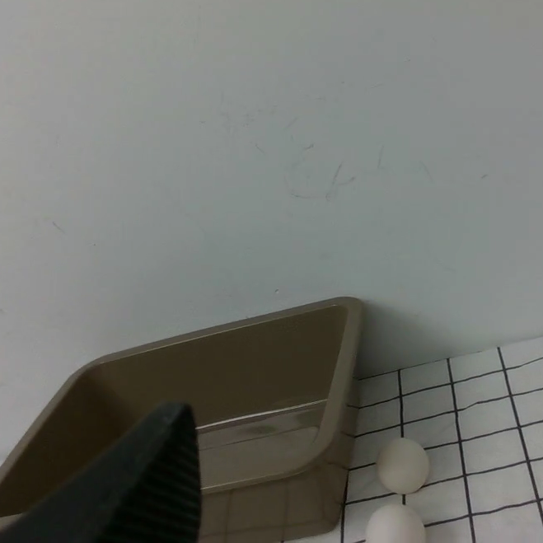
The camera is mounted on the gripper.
Operator: How wide does the ball located at [400, 457] measure?
Robot: around 0.038 metres
